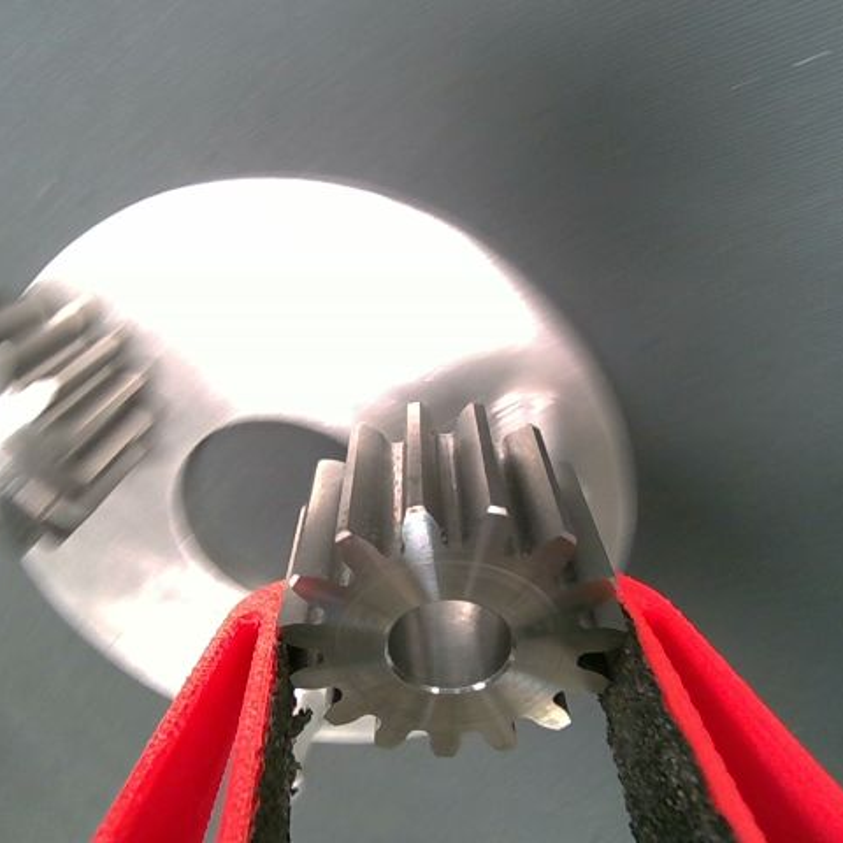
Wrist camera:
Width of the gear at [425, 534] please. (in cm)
3.7 centimeters
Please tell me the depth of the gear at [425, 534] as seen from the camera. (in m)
0.076 meters
